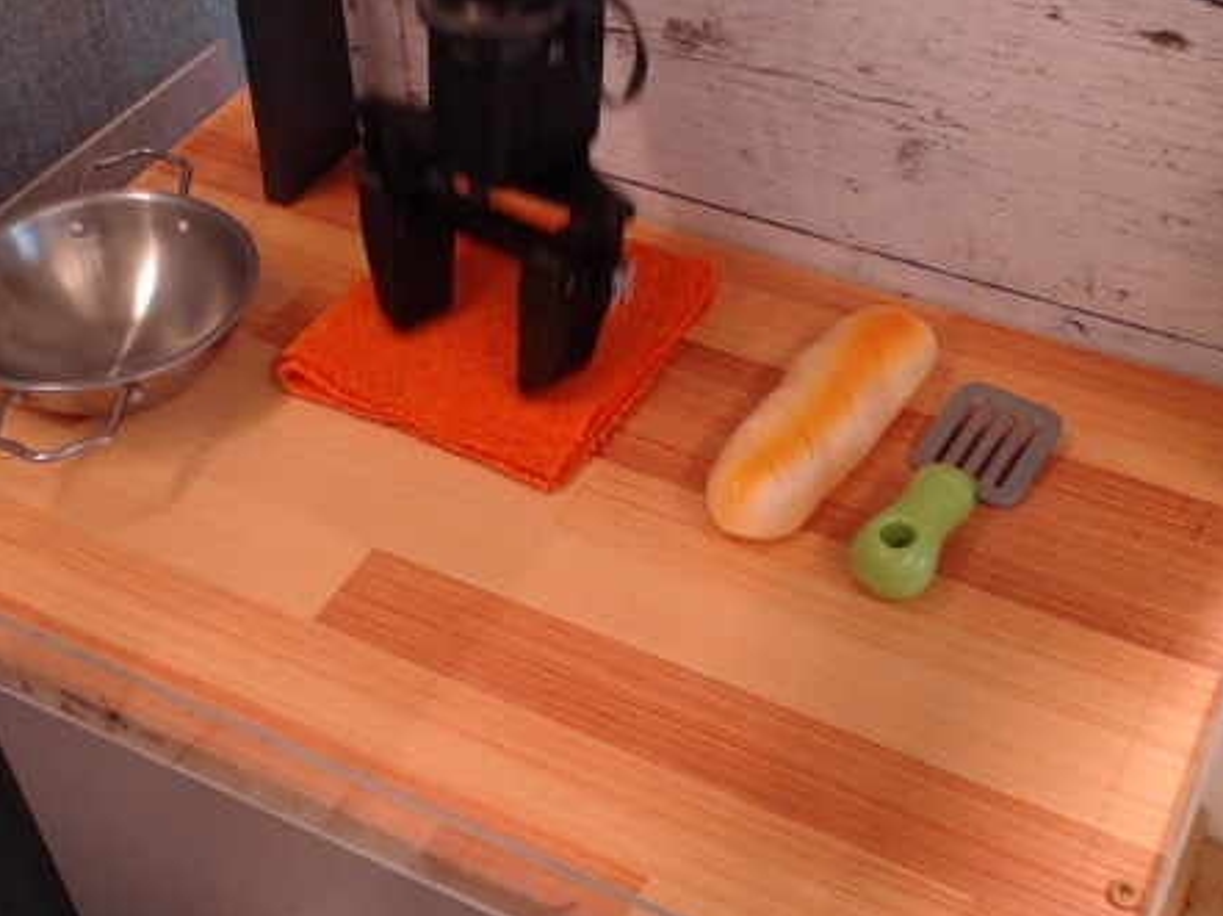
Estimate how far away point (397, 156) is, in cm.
50.1
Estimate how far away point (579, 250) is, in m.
0.468
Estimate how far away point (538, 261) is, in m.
0.470
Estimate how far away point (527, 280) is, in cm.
47.7
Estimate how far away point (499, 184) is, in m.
0.471
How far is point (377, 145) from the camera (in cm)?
50.4
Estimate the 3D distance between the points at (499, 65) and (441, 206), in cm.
6.2
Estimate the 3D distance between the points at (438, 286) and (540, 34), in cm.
11.2
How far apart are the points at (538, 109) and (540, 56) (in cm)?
1.5
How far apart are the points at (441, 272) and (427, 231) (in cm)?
1.8
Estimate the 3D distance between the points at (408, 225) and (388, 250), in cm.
1.0
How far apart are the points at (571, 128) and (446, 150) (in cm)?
3.7
